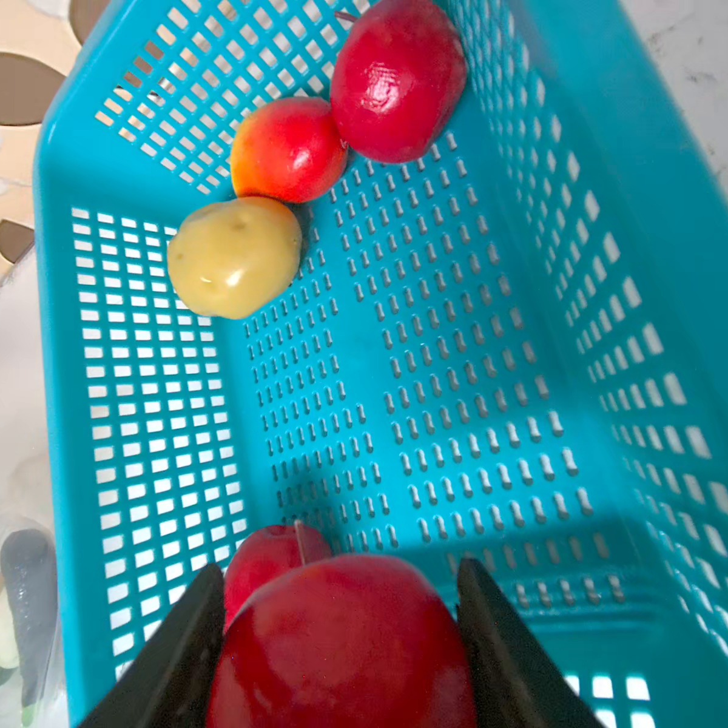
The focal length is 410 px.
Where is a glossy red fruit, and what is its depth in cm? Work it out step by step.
Pixel: (343, 643)
Edges: (225, 641), (462, 641)
Size in pixels = 462 - 225 = 237 px
True size ≈ 4.5 cm
Depth = focal length * true size / size in pixels = 410 * 4.5 / 237 = 7.8 cm
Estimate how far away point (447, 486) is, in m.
0.20
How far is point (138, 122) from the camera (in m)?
0.24
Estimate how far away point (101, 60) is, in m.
0.21
